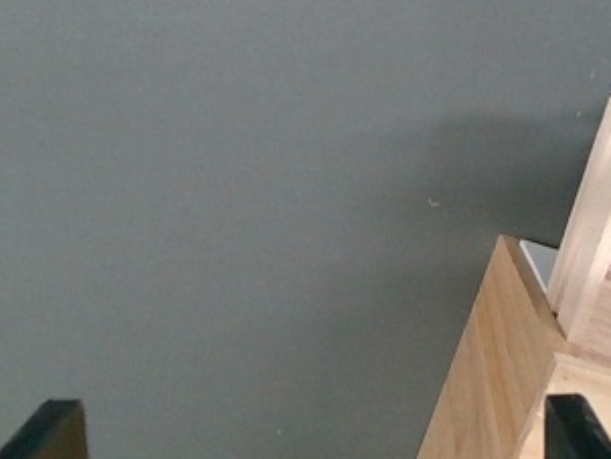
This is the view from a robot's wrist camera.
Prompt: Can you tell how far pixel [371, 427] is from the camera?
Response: 25.2 inches

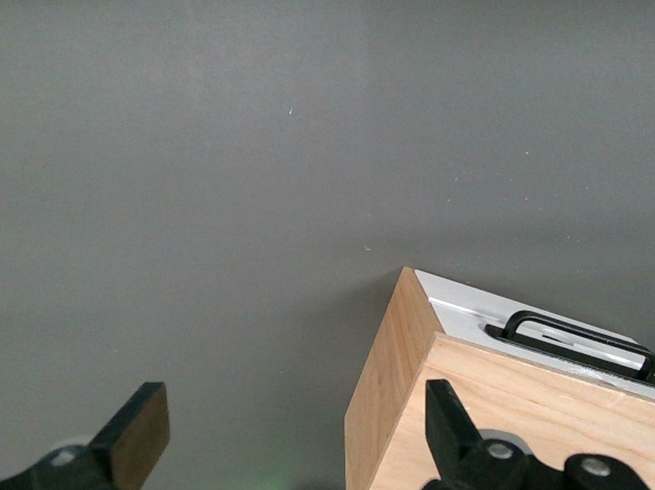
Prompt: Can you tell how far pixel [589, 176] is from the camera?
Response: 22.5 inches

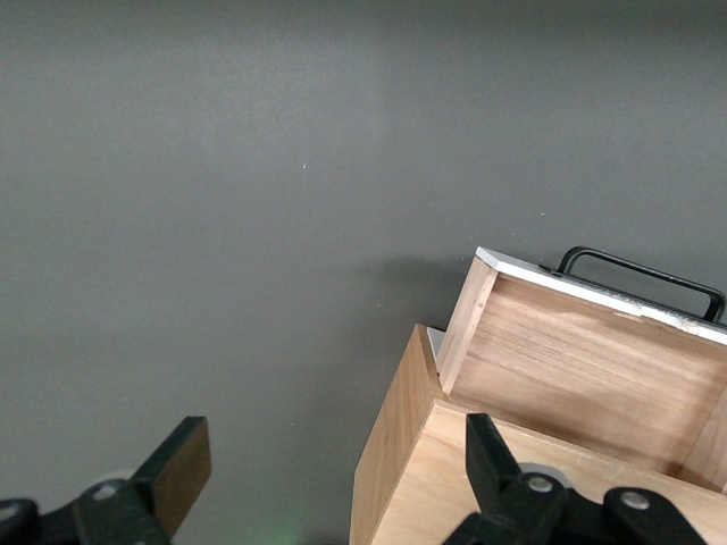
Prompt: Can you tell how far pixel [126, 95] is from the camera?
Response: 21.2 inches

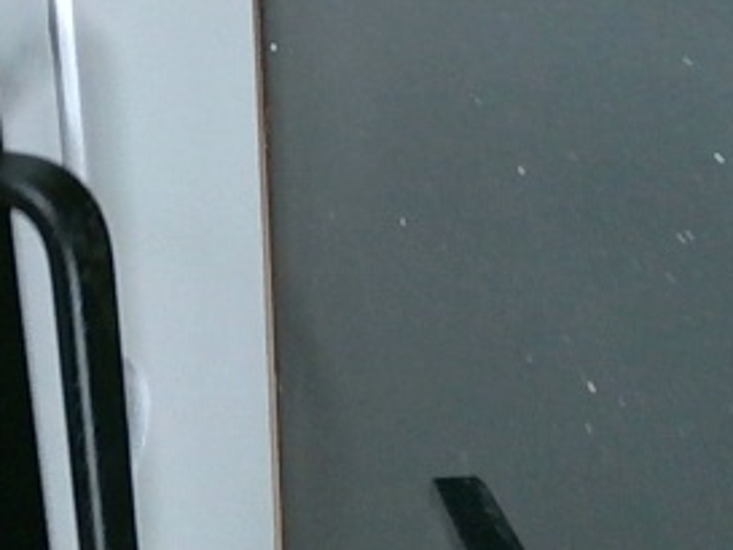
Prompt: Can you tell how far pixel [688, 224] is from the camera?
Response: 12.5 inches

